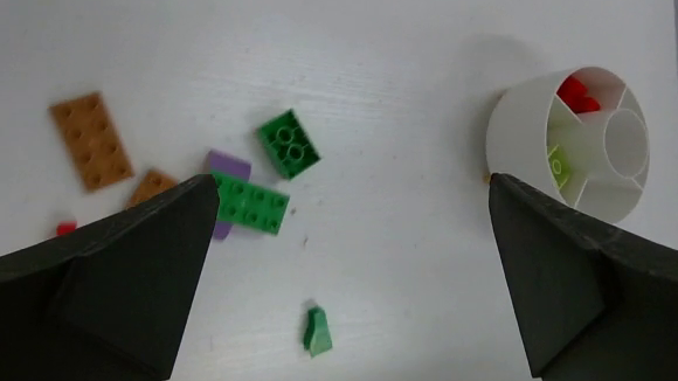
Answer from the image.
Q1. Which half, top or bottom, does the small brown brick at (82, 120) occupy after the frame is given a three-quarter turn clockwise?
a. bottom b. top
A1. a.

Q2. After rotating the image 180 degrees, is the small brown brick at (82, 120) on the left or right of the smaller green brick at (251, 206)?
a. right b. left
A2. a.

